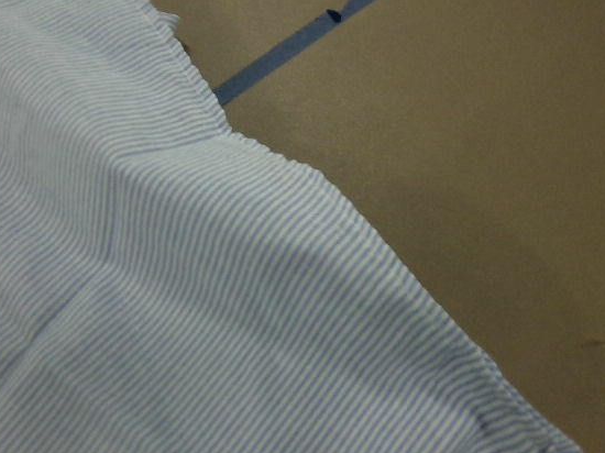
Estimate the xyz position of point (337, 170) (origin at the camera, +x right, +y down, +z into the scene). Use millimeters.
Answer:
(13, -21, 195)

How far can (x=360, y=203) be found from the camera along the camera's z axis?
0.189 m

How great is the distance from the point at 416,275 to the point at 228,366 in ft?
0.231

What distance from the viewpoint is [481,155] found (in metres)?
0.188

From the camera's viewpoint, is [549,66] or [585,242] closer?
[585,242]

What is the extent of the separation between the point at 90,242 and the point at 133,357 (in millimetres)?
44

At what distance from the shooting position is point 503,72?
0.200 m

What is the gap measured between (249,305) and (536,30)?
16.1 cm

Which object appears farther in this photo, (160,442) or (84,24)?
(84,24)

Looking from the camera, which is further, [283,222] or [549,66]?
[549,66]

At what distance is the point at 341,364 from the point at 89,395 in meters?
0.083

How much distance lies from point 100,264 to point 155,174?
40 millimetres

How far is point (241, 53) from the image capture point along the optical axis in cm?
22.1

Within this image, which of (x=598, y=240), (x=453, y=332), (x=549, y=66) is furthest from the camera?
(x=549, y=66)

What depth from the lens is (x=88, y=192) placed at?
180mm

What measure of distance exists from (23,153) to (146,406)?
0.342ft

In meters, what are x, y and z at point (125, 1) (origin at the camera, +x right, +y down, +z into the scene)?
(-0.073, -0.093, 0.212)

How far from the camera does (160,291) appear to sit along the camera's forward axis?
0.574ft

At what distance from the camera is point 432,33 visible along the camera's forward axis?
0.212 m

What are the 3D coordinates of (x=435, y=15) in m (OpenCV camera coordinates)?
(0.057, -0.090, 0.215)

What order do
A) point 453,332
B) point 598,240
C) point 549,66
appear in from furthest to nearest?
point 549,66 → point 598,240 → point 453,332

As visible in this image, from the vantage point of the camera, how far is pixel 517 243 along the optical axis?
0.574 feet

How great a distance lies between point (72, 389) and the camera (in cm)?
16.7
